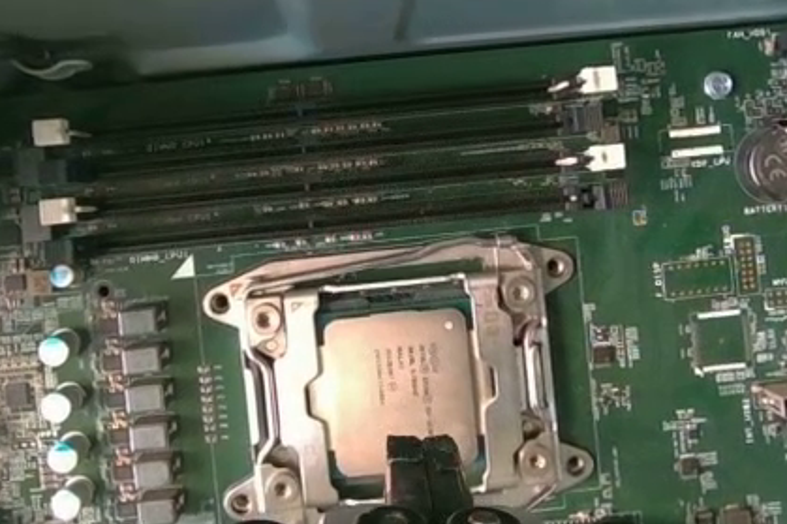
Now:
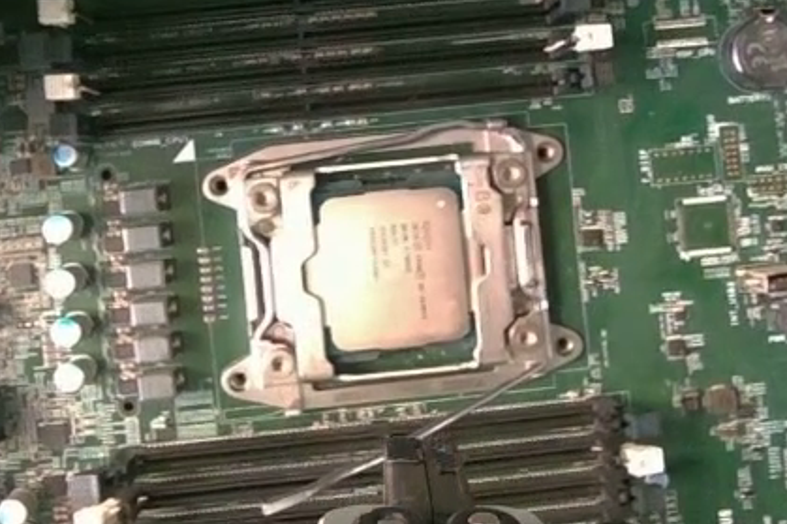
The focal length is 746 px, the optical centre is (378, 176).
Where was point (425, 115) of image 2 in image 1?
[432, 229]
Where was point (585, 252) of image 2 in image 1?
[596, 369]
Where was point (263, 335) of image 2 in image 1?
[266, 458]
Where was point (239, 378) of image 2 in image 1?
[241, 499]
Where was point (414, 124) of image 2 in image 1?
[421, 239]
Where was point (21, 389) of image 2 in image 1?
[17, 512]
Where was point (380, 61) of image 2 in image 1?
[386, 174]
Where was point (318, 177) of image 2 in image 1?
[322, 297]
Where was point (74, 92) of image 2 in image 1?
[69, 216]
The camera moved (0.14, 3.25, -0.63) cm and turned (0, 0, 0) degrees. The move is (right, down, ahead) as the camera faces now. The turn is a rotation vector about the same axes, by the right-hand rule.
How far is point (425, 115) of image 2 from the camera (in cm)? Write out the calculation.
Same point in image 1: (432, 229)
Lens distortion: small
Corrected for the turn = (432, 229) rotated by (0, 0, 0) degrees = (432, 229)
Parallax in y = 229 - 115 = 114 px
Pixels from centre = 229 - 176 = 53 px
Depth = (focal length · move down - pixels from centre · move ahead) / parallax = (746 · 3.25 - 53 · (-0.63)) / 114 = (2424.5 - (-33.39)) / 114 = 2457.89 / 114 = 21.6 cm
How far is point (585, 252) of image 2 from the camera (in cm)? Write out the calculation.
Same point in image 1: (596, 369)
Lens distortion: small
Corrected for the turn = (596, 369) rotated by (0, 0, 0) degrees = (596, 369)
Parallax in y = 369 - 252 = 117 px
Pixels from centre = 369 - 176 = 193 px
Depth = (focal length · move down - pixels from centre · move ahead) / parallax = (746 · 3.25 - 193 · (-0.63)) / 117 = (2424.5 - (-121.59)) / 117 = 2546.09 / 117 = 21.8 cm
